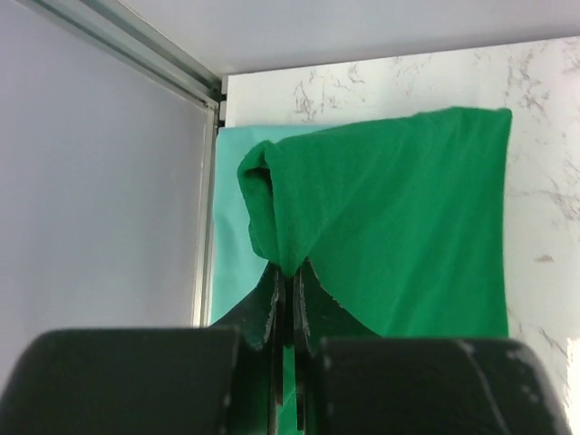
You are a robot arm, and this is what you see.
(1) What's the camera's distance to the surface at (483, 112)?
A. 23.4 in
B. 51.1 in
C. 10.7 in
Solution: C
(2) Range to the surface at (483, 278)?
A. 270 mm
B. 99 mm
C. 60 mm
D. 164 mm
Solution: A
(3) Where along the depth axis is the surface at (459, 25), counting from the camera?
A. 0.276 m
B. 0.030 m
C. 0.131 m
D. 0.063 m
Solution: A
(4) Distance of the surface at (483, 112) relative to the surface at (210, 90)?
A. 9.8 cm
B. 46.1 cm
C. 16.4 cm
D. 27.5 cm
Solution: D
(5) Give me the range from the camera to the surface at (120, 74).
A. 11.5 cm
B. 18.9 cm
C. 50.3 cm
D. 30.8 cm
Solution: D
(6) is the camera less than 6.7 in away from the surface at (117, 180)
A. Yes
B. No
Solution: B
